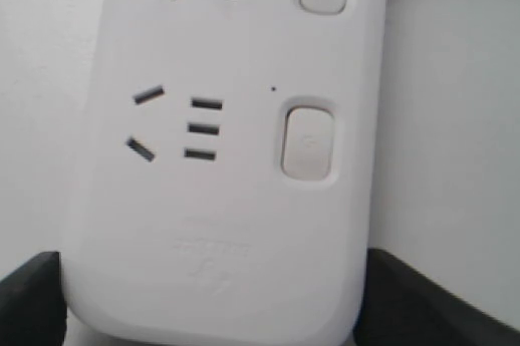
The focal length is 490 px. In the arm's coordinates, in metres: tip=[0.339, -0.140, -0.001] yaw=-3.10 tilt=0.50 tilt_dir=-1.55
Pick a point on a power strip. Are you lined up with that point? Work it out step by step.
Power strip: at (220, 217)
Where the gripper would land: (213, 305)
Offset right in the picture ≈ 0.001 m
Offset up in the picture ≈ 0.021 m
Picture right, in the arm's axes = (cos(yaw), sin(yaw)) = (cos(-3.10), sin(-3.10)) = (-0.999, -0.042)
Picture up, in the arm's axes = (-sin(yaw), cos(yaw)) = (0.042, -0.999)
Move = offset right × picture right + offset up × picture up = 0.001 × (-0.999, -0.042) + 0.021 × (0.042, -0.999) = (0.000, -0.021) m
Goal = tip + move = (0.339, -0.140) + (0.000, -0.021) = (0.339, -0.161) m
Distance to move = √(0.000² + (-0.021)²) = 0.021 m
Lined up (within 0.02 m)? 0.021 ≥ 0.02, so no
